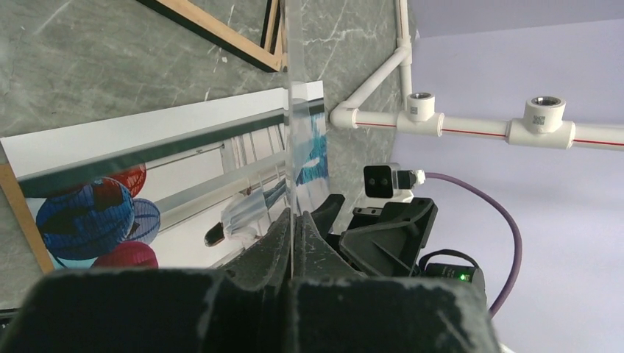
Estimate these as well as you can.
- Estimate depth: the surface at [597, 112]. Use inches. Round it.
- 27 inches
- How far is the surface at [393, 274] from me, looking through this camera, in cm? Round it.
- 28 centimeters
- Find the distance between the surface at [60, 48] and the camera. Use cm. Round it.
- 22 centimeters
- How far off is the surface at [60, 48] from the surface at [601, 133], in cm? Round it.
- 52 centimeters
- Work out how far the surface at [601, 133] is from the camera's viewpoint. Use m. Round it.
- 0.35 meters
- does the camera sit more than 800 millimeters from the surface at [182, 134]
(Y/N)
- N
